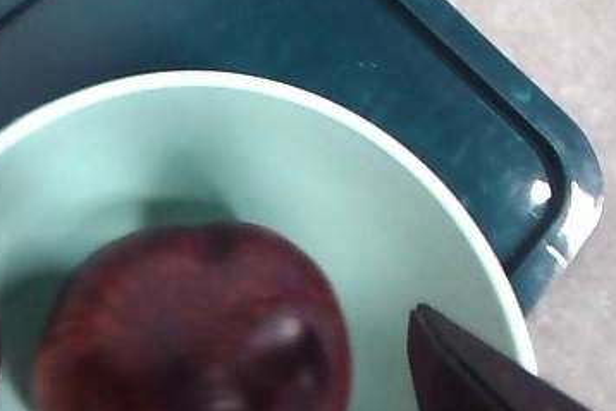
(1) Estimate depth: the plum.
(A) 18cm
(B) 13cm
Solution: B
